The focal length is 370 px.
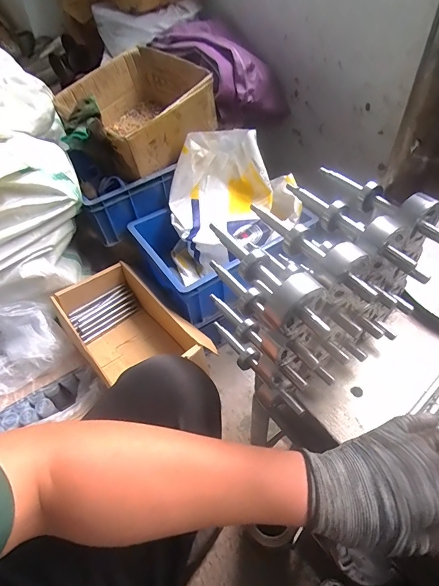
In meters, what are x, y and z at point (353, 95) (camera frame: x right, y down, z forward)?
(0.374, -0.551, 1.031)

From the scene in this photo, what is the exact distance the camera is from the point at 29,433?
0.33 meters

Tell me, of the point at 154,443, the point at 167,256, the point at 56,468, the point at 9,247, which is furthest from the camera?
the point at 167,256

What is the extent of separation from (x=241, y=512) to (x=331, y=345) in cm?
18.2

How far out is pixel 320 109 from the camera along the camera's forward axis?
1.16 metres

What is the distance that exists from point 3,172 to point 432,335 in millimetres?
826

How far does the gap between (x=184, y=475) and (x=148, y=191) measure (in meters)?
0.74

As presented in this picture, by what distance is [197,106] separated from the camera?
2.927 feet

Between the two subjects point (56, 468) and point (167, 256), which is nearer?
point (56, 468)

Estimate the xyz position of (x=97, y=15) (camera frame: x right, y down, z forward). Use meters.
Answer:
(-0.374, -0.850, 1.133)

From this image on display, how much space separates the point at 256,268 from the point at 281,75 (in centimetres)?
106.8

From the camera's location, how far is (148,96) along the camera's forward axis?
1.02 meters

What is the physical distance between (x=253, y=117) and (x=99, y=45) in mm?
643

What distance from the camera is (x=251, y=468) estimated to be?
337mm

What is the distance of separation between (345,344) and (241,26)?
1.20m

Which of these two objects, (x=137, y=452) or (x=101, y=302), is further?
(x=101, y=302)

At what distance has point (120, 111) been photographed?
1047 mm

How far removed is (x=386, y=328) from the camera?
46.8 centimetres

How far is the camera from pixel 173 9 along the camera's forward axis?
3.827 feet

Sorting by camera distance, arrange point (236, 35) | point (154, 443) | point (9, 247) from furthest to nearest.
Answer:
point (236, 35)
point (9, 247)
point (154, 443)

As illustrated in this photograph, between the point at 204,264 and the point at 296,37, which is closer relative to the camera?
the point at 204,264

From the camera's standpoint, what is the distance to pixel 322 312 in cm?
33.5

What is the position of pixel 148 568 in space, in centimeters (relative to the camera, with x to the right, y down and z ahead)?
(-7.4, 29.0, 38.9)
